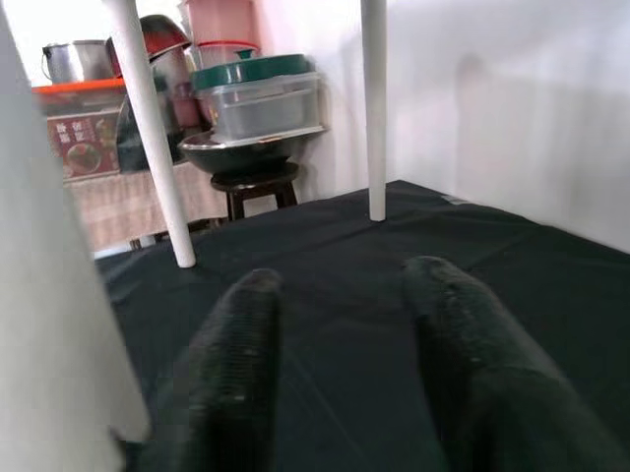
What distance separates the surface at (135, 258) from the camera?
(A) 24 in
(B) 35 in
(A)

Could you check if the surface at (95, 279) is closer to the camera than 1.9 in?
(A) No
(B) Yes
(A)

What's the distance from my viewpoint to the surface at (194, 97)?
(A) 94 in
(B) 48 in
(B)

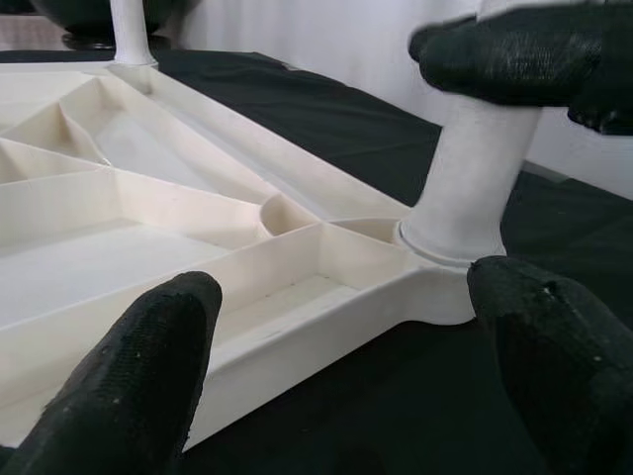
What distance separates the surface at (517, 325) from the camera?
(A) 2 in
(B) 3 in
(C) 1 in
(B)

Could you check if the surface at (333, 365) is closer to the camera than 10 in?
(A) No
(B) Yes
(B)

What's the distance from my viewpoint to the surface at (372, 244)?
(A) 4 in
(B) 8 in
(B)

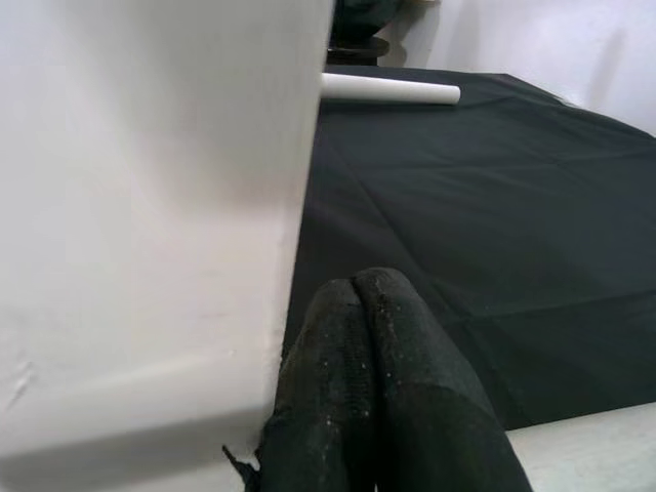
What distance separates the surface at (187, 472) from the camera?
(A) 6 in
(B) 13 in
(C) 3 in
(C)

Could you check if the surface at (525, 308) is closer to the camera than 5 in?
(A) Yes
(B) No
(B)

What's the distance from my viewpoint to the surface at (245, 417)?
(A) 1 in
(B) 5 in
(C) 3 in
(C)

